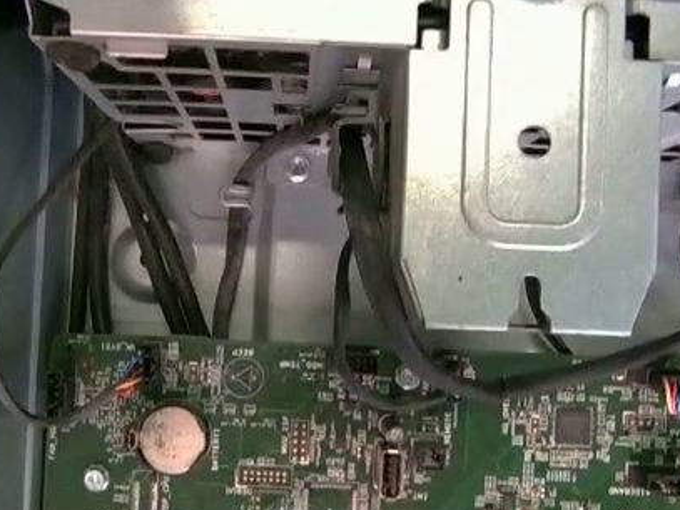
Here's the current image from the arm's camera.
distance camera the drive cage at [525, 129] ~12.8 cm.
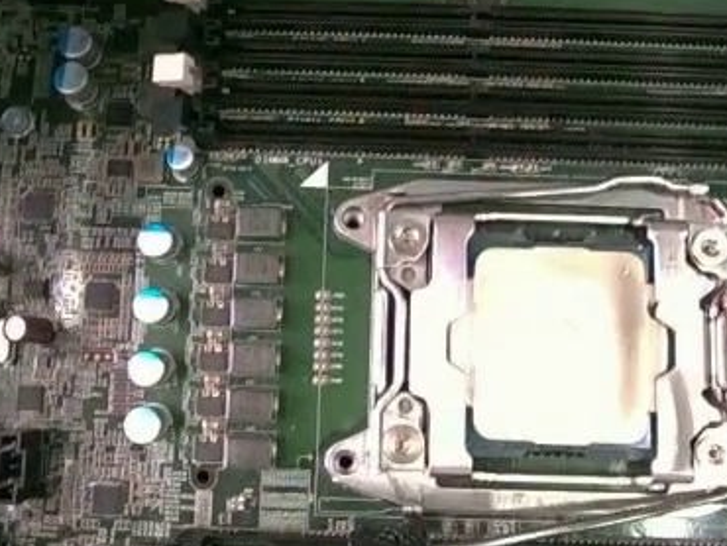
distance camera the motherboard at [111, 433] ~17.6 cm.
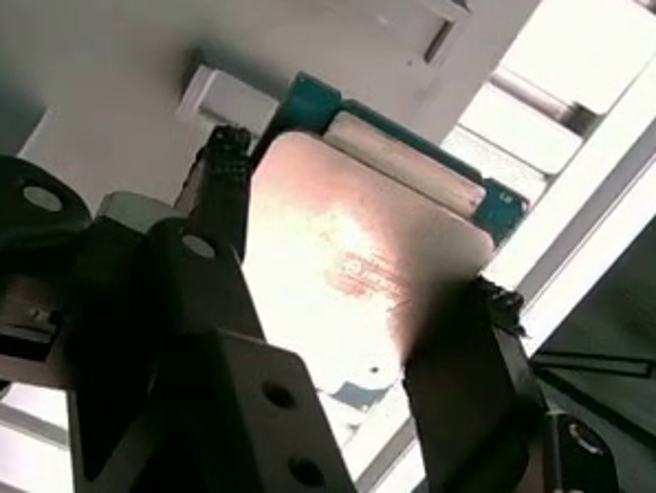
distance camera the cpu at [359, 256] ~14.8 cm.
